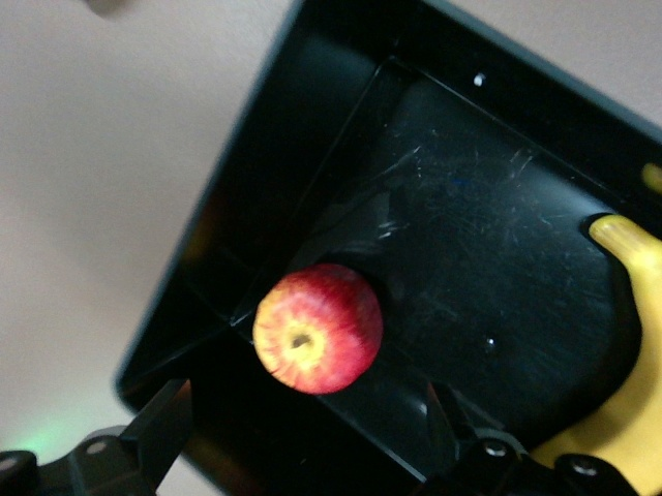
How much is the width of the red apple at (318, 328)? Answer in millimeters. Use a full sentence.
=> The width of the red apple at (318, 328) is 75 millimeters.
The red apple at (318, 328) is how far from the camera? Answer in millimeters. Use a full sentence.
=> The red apple at (318, 328) has a depth from the camera of 208 millimeters.
